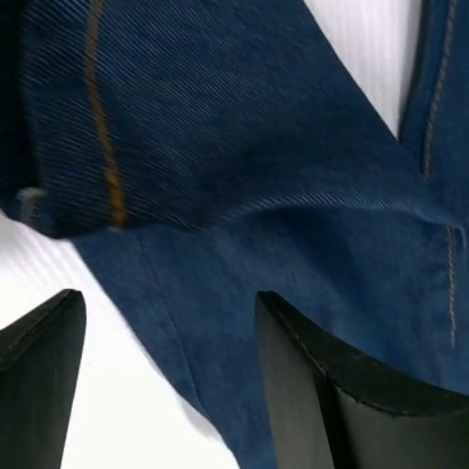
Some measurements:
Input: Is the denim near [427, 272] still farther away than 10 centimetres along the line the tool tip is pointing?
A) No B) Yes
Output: A
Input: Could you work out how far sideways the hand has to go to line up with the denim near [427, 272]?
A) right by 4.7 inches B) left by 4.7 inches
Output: A
